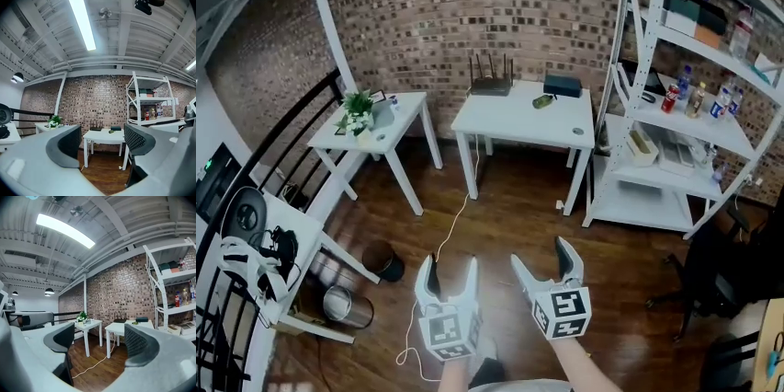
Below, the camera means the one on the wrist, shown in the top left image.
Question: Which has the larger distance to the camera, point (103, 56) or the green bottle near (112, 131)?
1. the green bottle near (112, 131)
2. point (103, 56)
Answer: 2

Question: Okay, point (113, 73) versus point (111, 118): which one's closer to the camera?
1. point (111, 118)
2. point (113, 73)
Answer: 1

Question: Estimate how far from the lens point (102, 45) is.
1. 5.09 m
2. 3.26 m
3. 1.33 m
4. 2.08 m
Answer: 3

